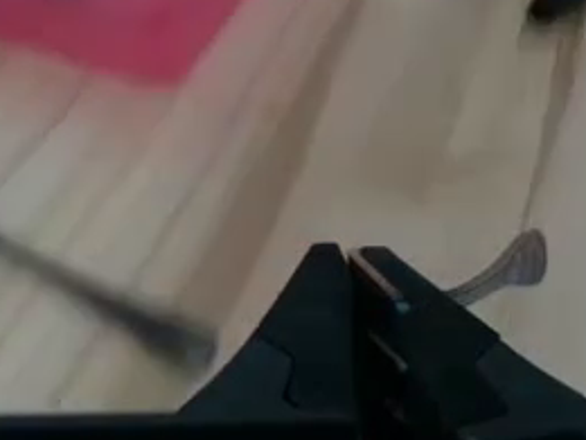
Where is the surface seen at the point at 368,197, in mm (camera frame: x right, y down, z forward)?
(39, -12, 375)

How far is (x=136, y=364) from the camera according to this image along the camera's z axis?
0.33 metres

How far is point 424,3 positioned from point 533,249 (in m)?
0.19

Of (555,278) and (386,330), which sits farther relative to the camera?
(555,278)

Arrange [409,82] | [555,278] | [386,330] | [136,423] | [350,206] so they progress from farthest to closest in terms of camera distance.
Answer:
[409,82], [350,206], [555,278], [386,330], [136,423]

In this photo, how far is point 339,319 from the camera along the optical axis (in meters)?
0.08

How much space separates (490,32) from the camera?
0.45 metres

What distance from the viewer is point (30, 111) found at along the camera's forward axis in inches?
16.46

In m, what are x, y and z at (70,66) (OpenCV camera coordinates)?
(-0.135, -0.093, 0.439)

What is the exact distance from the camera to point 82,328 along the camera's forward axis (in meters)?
0.34

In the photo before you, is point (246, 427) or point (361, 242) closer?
point (246, 427)

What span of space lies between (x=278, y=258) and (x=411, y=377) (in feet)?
0.93

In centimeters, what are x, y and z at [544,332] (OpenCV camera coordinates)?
(11.3, 5.0, 33.0)

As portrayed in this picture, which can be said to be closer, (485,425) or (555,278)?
(485,425)

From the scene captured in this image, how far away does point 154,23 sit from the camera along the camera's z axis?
381 millimetres

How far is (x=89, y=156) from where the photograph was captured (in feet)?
1.30

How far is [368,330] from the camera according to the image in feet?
0.28

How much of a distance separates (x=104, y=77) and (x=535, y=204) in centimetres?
25.6

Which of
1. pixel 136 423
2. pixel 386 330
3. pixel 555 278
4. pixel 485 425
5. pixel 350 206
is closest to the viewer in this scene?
pixel 136 423

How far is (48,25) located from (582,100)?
309 mm

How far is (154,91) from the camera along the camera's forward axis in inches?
16.73

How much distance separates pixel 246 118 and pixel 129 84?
0.08 m
